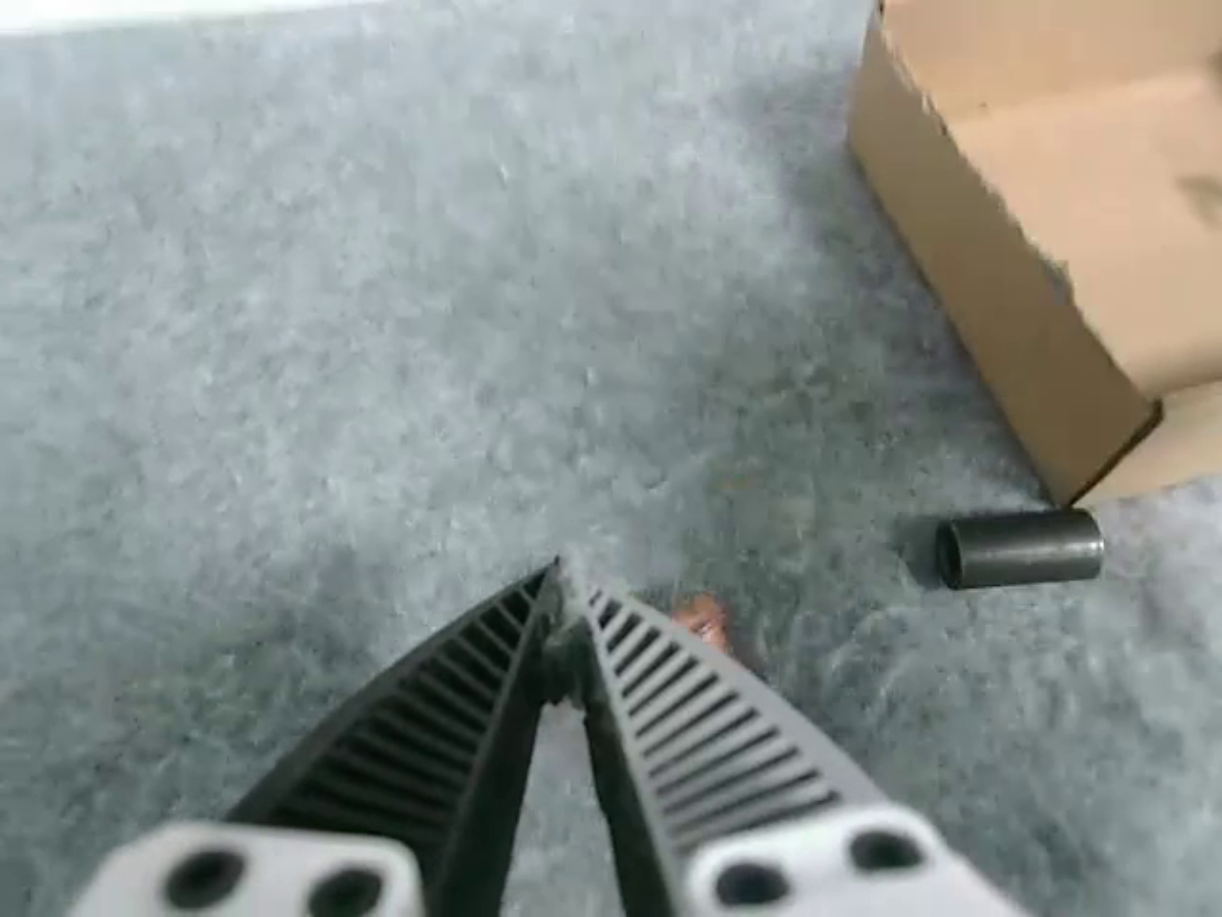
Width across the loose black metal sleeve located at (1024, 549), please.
0.017 m
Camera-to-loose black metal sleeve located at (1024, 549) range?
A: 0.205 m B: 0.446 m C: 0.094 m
A
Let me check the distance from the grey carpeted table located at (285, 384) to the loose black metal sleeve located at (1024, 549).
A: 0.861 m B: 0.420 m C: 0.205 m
C
